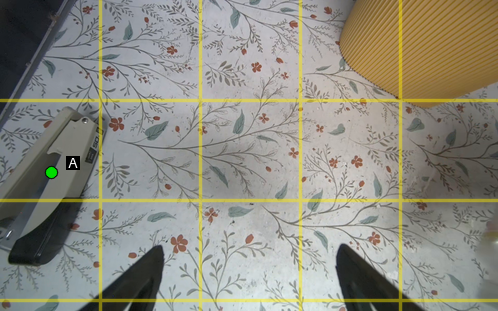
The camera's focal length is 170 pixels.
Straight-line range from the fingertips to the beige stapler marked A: 23.6 cm.
